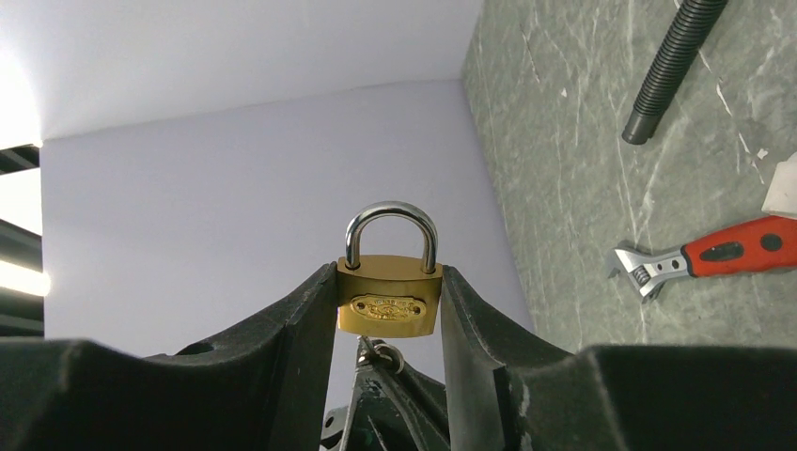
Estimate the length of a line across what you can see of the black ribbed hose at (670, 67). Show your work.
Real span ≈ 2.6 cm
Opposite edges: (655, 59), (684, 75)
Span in the image = √((684 - 655)² + (75 - 59)²) = 33 px
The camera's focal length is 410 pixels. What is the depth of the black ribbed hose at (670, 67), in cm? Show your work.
Distance from the camera = focal length × real span / span in the image = 410 × 2.6 / 33 = 32.3 cm
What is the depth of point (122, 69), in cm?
69.3
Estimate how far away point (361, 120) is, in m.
0.875
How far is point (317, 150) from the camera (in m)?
0.846
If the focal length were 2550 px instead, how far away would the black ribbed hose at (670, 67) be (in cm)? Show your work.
Distance from the camera = focal length × real span / span in the image = 2550 × 2.6 / 33 = 200.9 cm
